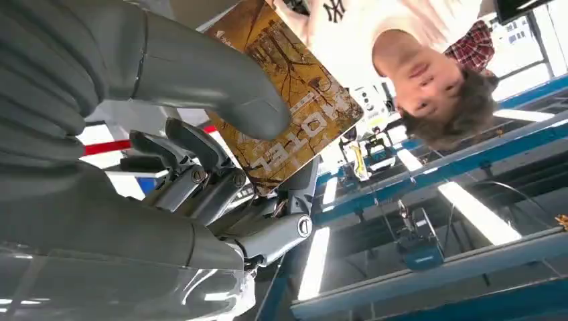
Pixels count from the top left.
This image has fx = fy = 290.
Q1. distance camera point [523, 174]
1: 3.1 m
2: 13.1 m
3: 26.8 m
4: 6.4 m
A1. 1: 3.1 m

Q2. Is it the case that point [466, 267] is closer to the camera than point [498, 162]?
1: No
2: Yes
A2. 2: Yes

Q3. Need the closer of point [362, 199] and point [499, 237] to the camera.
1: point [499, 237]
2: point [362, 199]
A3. 1: point [499, 237]

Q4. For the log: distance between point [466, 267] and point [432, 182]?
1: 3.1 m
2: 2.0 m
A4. 2: 2.0 m

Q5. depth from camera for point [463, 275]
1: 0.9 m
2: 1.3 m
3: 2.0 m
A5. 3: 2.0 m

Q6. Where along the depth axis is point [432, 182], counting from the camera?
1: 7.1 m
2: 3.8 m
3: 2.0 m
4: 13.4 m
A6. 2: 3.8 m

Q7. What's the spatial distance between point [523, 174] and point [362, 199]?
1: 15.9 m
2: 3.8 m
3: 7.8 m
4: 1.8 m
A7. 4: 1.8 m

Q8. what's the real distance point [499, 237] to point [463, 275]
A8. 0.5 m

